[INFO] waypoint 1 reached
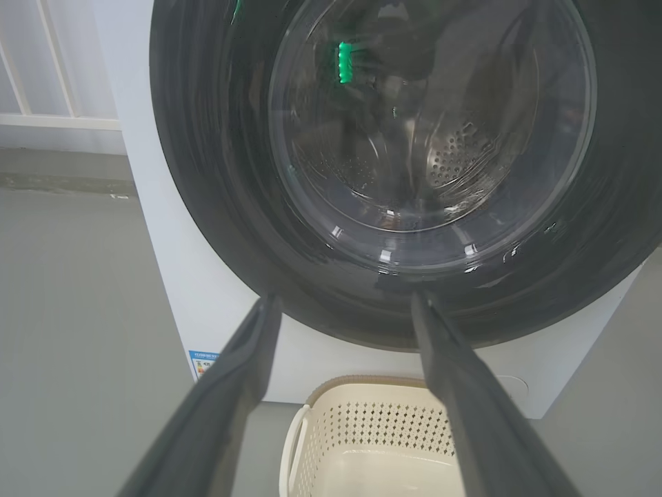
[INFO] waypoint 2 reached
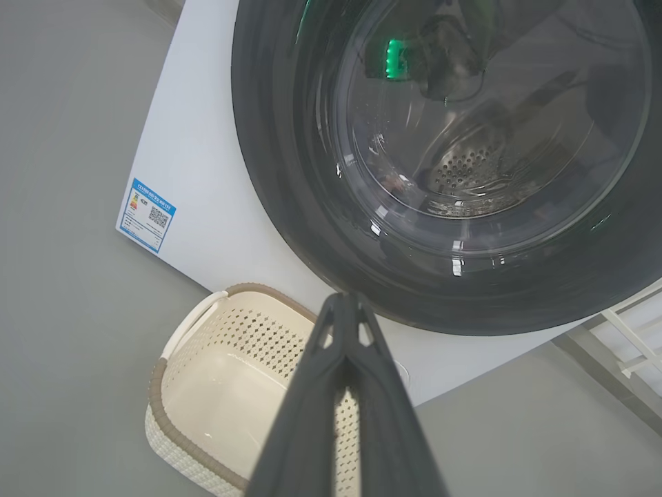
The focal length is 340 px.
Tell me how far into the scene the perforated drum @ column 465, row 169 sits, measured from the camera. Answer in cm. 39.9 centimetres
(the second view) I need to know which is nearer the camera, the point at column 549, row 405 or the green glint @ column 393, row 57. the green glint @ column 393, row 57
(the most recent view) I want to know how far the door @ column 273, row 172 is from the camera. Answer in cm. 40.4 centimetres
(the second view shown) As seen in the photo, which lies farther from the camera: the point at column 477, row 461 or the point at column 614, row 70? the point at column 477, row 461
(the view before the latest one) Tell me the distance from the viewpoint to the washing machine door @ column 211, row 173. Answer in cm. 33.9 centimetres
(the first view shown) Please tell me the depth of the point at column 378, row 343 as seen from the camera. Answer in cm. 42.6 centimetres
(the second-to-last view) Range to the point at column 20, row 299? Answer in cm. 80.8 centimetres
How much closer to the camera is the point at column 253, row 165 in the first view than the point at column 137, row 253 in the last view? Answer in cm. 21.7 centimetres
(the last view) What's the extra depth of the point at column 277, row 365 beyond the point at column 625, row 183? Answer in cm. 22.1 centimetres
